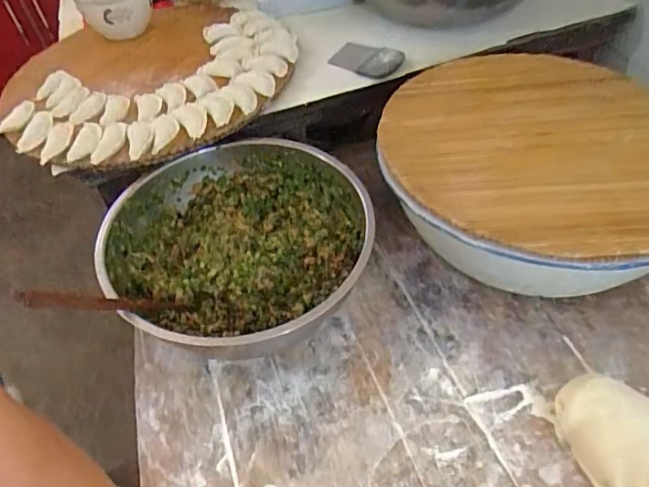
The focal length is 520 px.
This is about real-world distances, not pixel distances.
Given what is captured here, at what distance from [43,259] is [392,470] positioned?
5.218ft

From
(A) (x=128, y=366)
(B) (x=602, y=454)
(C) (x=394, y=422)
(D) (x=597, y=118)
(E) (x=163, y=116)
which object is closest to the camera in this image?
(B) (x=602, y=454)

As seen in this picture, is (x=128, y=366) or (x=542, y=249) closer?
(x=542, y=249)

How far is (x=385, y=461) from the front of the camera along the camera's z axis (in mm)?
507

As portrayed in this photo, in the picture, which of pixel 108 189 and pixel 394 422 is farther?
pixel 108 189

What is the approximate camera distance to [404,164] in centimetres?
56.6

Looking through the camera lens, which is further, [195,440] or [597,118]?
[597,118]

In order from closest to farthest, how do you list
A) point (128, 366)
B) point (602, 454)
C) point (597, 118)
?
point (602, 454), point (597, 118), point (128, 366)

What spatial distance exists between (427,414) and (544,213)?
9.14 inches

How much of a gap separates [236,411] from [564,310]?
1.270ft

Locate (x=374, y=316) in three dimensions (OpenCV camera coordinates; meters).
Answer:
(0.059, 0.085, 0.608)

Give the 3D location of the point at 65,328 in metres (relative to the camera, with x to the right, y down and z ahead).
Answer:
(-0.771, 0.252, 1.543)

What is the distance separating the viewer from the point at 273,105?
0.72m

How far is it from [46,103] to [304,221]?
41.4cm

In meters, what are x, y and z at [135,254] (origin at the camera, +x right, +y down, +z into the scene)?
(-0.235, 0.013, 0.645)

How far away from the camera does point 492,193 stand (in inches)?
20.99

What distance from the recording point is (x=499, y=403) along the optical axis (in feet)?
1.75

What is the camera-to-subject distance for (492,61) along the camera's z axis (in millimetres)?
678

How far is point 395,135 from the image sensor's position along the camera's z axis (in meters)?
0.60

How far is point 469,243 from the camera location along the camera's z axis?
50.9 centimetres

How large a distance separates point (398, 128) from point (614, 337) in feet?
1.09

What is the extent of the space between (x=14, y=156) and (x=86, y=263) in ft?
2.09

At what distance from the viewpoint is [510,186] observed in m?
0.54
